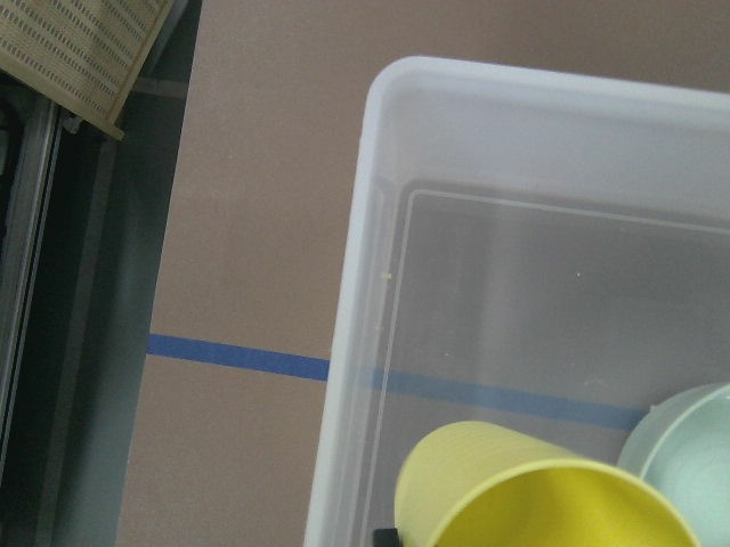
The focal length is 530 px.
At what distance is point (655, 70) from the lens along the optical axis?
0.830ft

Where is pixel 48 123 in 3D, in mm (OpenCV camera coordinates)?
(-601, -291, 1002)

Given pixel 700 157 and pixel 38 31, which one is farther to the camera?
pixel 38 31

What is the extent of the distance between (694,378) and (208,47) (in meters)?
0.283

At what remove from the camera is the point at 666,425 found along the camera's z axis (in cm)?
23.2

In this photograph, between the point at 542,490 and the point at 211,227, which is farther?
the point at 211,227

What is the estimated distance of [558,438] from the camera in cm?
24.5

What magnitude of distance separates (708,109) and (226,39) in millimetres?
216

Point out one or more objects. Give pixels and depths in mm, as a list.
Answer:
- frosted white box (353, 286): 151 mm
- yellow cup (537, 490): 215 mm

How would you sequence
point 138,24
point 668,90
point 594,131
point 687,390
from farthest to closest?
1. point 138,24
2. point 687,390
3. point 594,131
4. point 668,90

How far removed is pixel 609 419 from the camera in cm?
24.4

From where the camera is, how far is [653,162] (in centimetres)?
19.7

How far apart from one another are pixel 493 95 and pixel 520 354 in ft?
0.430

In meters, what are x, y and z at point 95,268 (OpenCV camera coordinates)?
(-0.543, -0.017, 1.065)

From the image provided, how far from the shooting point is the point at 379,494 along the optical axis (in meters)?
0.248

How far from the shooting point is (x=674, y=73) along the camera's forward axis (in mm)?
252

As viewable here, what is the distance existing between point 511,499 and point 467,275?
0.099 m

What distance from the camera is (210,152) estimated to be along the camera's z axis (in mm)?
263
